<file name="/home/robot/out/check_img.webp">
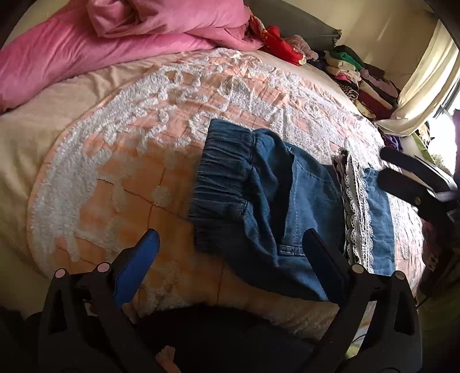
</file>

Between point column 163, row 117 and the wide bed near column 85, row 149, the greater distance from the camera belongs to point column 163, row 117.
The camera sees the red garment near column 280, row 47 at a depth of 0.779 metres.
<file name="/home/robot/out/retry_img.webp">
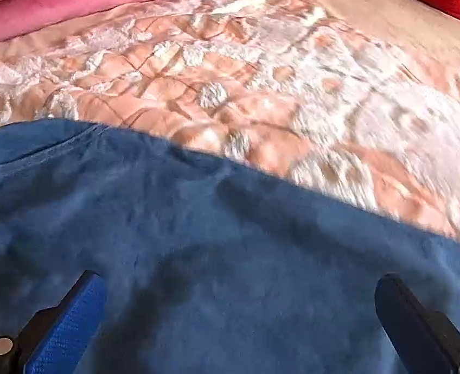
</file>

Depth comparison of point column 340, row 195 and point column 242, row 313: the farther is point column 340, row 195.
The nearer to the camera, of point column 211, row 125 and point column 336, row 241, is point column 336, row 241.
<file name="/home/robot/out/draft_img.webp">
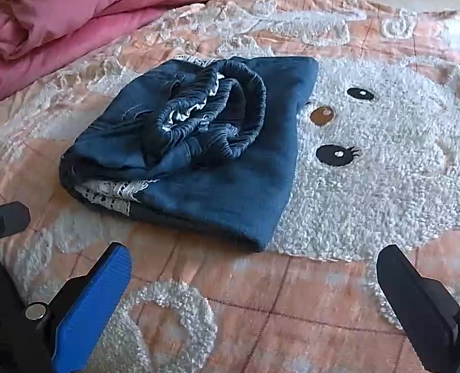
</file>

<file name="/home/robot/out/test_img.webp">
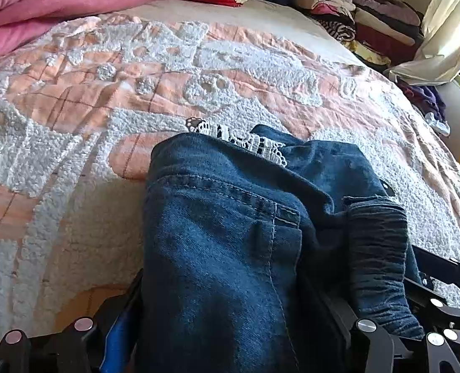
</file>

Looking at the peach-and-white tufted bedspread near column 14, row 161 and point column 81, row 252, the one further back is the peach-and-white tufted bedspread near column 14, row 161.
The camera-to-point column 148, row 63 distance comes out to 0.278 metres.
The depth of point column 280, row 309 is 0.086 metres.
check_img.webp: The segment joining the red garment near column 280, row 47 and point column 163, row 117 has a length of 0.987 metres.
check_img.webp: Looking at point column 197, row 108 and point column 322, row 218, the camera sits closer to point column 322, row 218.
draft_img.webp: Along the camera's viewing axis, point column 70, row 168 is 0.228 metres out.
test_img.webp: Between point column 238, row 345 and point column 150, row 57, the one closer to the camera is point column 238, row 345.
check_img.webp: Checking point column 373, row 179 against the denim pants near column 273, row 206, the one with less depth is the denim pants near column 273, row 206.
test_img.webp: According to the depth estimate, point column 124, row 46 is 0.297 metres from the camera.
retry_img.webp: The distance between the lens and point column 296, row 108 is 0.270 metres.
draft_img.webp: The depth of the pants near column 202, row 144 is 0.224 metres.
